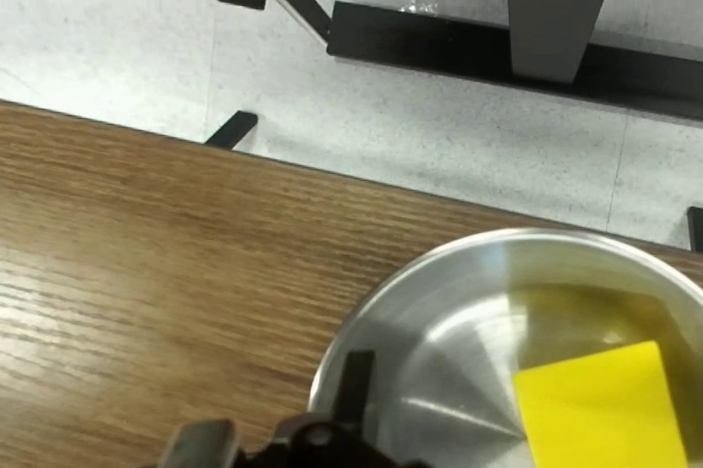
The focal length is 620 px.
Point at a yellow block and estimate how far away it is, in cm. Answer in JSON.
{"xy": [602, 421], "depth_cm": 17.4}
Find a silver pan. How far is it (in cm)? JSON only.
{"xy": [428, 351], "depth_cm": 20.0}
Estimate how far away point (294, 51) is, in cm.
90.1
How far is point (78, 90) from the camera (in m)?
0.949
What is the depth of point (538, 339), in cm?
19.4
